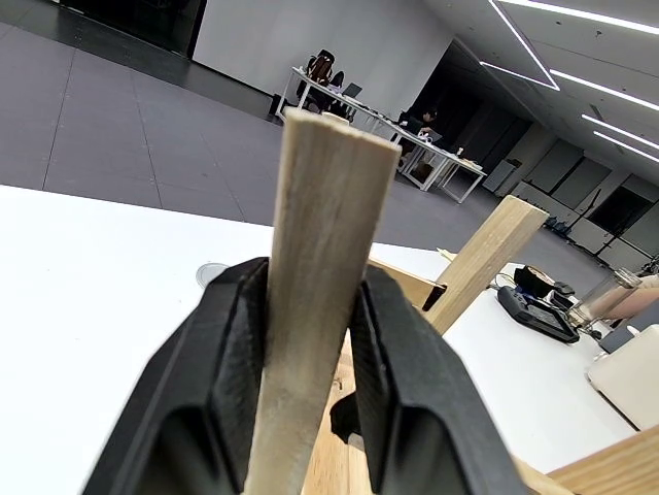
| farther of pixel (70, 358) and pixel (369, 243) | pixel (70, 358) |
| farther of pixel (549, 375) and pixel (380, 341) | pixel (549, 375) |
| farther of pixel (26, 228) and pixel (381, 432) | pixel (26, 228) |
